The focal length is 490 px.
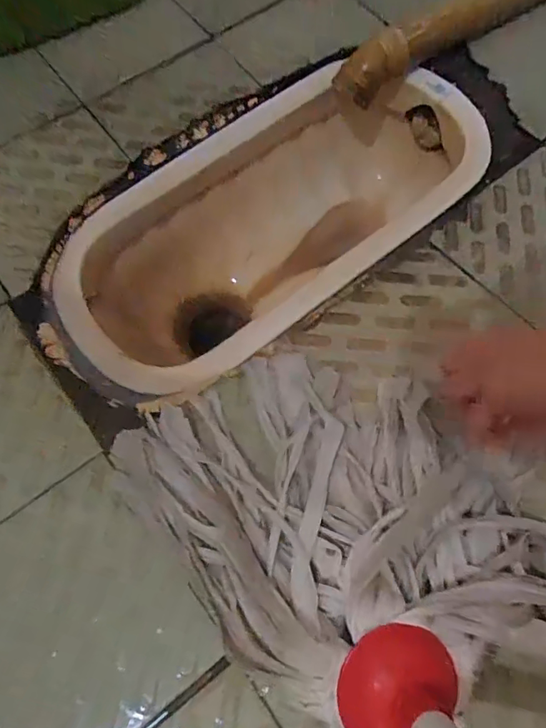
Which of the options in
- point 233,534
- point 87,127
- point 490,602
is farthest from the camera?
point 87,127

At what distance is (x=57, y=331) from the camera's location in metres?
0.497

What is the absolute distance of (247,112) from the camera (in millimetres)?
604

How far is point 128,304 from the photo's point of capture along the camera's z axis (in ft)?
1.983

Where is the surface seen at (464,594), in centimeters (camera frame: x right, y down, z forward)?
(12.9, 15.5, 32.7)

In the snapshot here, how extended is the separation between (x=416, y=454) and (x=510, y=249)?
0.254 metres

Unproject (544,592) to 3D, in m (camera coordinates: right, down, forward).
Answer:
(0.184, 0.155, 0.331)

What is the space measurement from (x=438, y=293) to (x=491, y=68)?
0.333m

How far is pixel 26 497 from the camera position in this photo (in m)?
0.420

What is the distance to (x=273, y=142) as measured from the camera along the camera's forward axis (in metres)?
0.645

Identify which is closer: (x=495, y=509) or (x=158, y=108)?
(x=495, y=509)

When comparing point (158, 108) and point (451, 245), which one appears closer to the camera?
point (451, 245)

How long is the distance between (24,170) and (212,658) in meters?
0.535

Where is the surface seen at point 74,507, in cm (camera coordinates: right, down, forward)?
(-16.8, 12.2, 41.2)

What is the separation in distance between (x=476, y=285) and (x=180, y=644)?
0.423 m

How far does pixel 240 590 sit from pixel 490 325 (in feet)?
1.084

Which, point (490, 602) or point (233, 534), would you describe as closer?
point (490, 602)

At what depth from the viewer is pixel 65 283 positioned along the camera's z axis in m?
0.528

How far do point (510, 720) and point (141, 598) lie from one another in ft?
0.931

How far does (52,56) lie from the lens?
60.5 cm

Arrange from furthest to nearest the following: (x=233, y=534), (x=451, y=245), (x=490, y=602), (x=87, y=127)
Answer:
(x=87, y=127) > (x=451, y=245) > (x=233, y=534) > (x=490, y=602)

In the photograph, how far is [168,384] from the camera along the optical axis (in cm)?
47.6

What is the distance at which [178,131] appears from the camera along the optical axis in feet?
1.916
